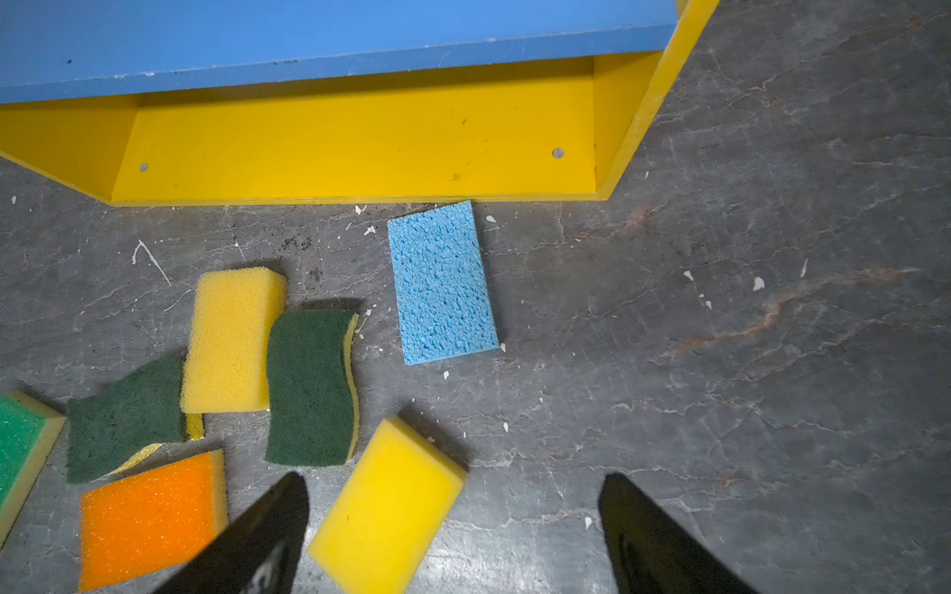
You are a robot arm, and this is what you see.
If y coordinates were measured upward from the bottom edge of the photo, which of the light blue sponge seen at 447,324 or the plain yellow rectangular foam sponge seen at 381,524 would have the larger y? the light blue sponge
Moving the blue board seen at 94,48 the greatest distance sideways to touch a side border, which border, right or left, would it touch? right
